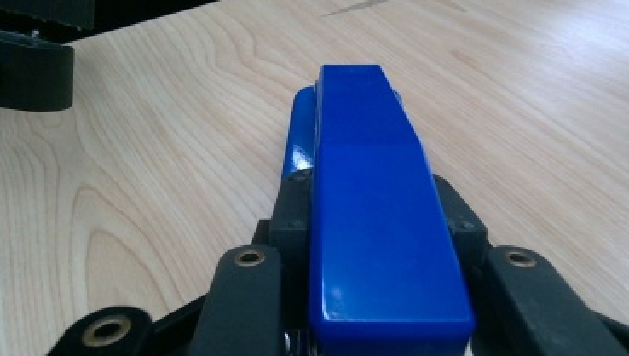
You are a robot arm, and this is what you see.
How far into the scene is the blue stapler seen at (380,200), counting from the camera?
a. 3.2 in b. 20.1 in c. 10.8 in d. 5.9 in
a.
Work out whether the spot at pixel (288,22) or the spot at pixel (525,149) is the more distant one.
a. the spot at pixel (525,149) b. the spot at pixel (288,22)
b.
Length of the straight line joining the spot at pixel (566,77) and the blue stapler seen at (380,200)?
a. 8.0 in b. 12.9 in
a.
